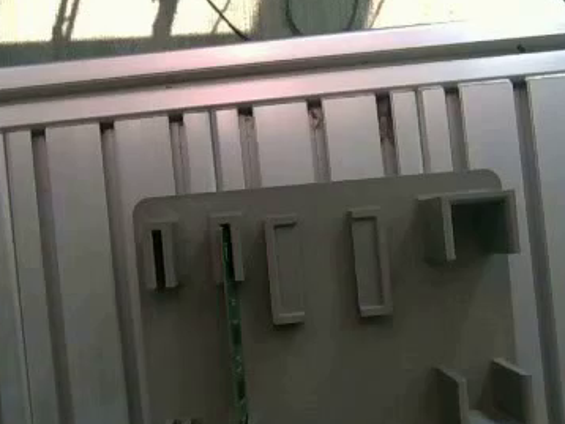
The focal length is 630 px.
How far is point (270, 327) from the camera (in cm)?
34.8
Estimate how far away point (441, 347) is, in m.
0.348
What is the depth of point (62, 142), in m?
0.357
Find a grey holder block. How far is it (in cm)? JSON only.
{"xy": [499, 418], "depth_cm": 32.6}
